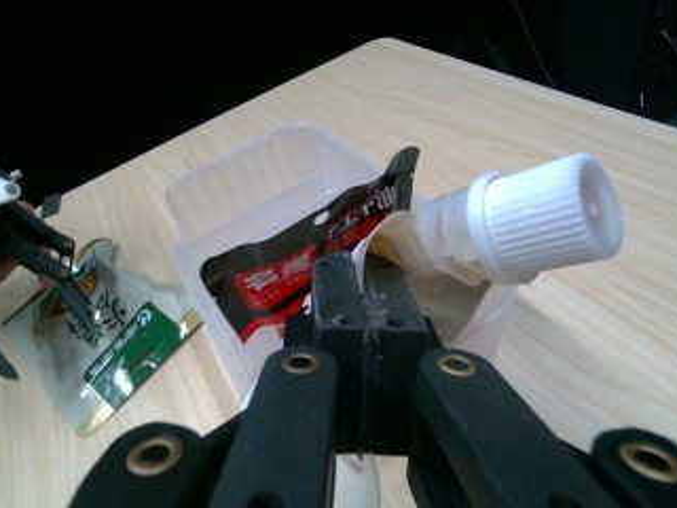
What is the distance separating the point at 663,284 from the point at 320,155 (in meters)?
0.251

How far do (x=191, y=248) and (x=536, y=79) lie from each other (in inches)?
56.39

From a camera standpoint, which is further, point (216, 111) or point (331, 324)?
point (216, 111)

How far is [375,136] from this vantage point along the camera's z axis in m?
0.499

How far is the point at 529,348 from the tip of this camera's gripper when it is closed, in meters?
0.223

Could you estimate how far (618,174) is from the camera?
0.388m

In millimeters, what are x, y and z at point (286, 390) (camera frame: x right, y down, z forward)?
(-7, 19, 64)

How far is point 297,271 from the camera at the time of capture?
230mm

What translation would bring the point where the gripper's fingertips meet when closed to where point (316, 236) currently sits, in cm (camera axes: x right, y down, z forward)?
(-1.2, -1.5, 10.4)

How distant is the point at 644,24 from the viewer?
116.2cm

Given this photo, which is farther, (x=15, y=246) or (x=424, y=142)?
(x=424, y=142)

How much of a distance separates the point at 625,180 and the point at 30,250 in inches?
18.12

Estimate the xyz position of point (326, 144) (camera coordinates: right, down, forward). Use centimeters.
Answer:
(-0.9, -8.2, 34.8)

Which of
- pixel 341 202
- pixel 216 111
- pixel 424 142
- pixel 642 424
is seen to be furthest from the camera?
pixel 216 111

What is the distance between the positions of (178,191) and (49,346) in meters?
0.172

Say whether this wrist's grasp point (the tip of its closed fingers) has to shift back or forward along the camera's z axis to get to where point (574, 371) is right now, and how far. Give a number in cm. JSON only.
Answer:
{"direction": "forward", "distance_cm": 16.7}

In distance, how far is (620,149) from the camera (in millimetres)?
410

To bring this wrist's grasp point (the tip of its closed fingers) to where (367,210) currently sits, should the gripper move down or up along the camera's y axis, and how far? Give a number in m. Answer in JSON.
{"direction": "up", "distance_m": 0.028}

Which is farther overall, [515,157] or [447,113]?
[447,113]

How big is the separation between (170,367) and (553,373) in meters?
0.258

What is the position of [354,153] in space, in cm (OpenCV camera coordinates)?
(1.0, -7.0, 32.1)

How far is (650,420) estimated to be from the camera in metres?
0.254

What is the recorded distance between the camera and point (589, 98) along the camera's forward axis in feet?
4.455

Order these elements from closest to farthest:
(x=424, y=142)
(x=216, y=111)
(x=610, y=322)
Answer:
(x=610, y=322) < (x=424, y=142) < (x=216, y=111)

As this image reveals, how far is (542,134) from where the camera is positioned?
0.446 m

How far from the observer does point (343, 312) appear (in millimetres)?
82

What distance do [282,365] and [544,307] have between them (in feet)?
0.932
